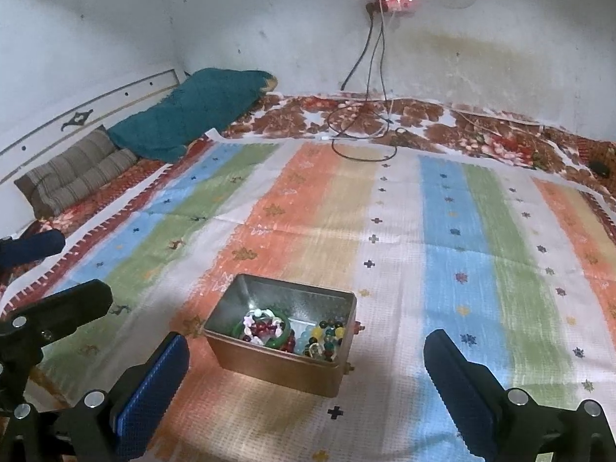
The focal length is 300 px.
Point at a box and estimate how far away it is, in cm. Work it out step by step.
Pixel: (305, 304)
Edges: (266, 380), (290, 282)
Span in pixels = sqrt((290 - 266)**2 + (380 - 282)**2) = 101 px
Physical span ~ 11.1 cm
Depth = focal length * physical span / span in pixels = 300 * 11.1 / 101 = 33.0 cm
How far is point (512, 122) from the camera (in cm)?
83.7
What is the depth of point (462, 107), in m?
0.909
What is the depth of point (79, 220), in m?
0.571
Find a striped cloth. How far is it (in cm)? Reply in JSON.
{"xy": [518, 262], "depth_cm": 42.3}
